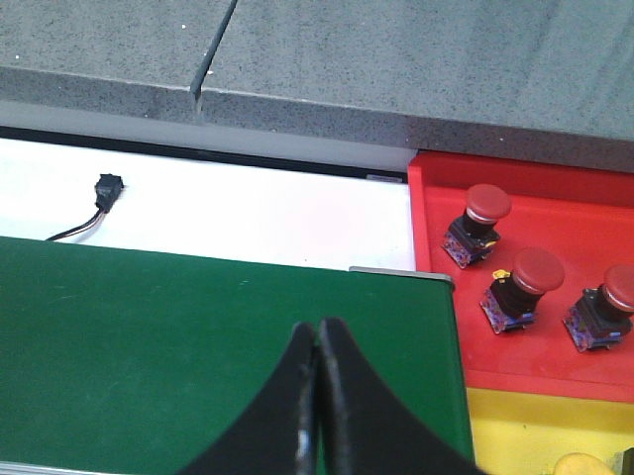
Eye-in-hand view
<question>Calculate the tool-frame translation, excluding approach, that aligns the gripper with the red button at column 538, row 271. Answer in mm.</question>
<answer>164 to the right and 87 down</answer>
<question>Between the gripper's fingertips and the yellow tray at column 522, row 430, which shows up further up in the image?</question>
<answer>the gripper's fingertips</answer>
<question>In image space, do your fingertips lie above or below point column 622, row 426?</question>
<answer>above</answer>
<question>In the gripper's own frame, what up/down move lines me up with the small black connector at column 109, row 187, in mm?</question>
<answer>60 down</answer>
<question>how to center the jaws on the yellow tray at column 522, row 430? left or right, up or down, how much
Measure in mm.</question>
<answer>150 to the right and 195 down</answer>
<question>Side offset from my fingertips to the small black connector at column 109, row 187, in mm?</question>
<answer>201 to the left</answer>
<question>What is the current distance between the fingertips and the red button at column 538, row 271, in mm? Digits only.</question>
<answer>291</answer>
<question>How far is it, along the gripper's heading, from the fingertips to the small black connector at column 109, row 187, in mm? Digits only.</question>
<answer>363</answer>
